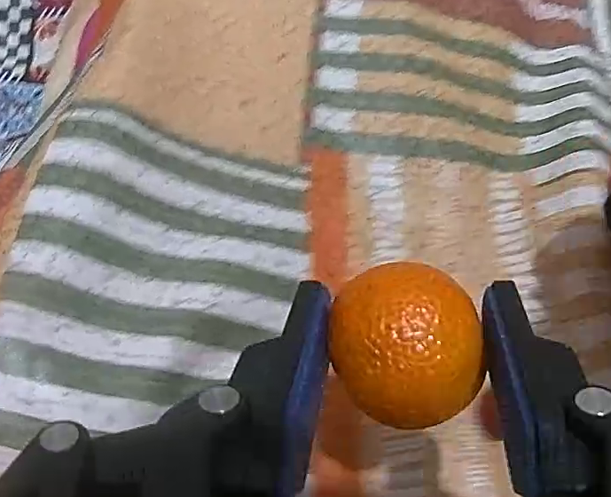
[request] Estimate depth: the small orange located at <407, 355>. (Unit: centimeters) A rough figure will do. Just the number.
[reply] 11
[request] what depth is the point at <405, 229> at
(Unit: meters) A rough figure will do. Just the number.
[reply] 0.25
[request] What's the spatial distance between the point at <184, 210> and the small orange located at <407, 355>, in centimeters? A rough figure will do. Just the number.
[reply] 14
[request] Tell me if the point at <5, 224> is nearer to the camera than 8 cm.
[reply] no
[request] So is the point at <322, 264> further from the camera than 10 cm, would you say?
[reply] yes
